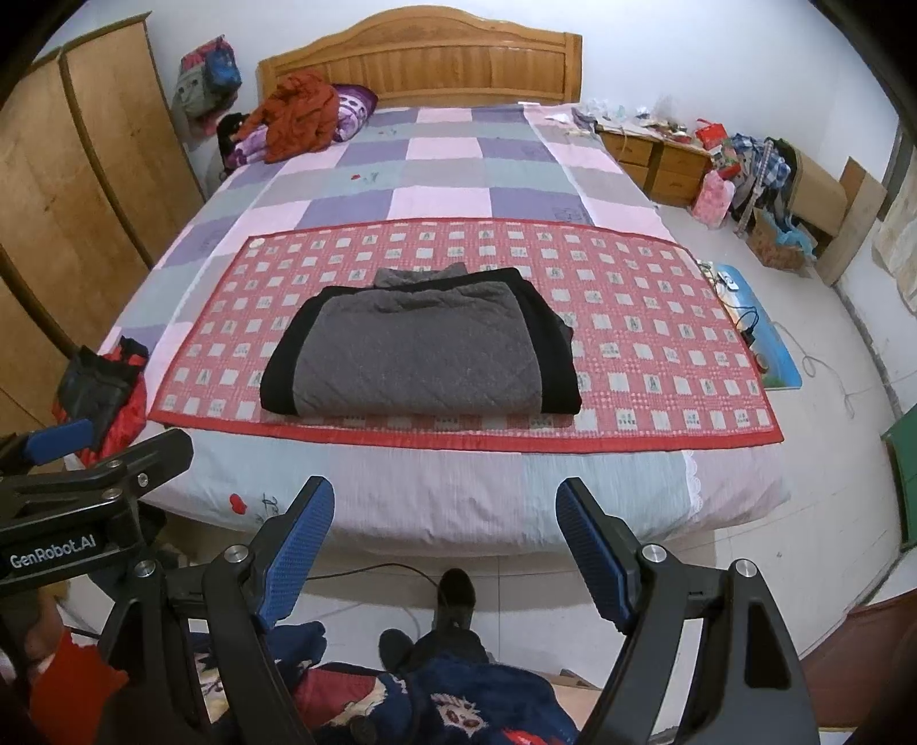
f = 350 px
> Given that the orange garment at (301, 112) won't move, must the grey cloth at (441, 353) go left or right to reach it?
left
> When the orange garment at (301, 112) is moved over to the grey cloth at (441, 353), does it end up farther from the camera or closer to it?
closer
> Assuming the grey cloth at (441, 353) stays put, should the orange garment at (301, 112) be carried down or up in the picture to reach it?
down
